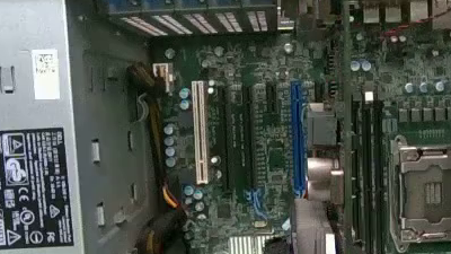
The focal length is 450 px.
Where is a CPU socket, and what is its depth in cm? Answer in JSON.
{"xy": [433, 189], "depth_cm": 38.3}
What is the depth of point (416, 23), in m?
0.358
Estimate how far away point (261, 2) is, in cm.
26.8
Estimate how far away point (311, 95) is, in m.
0.378
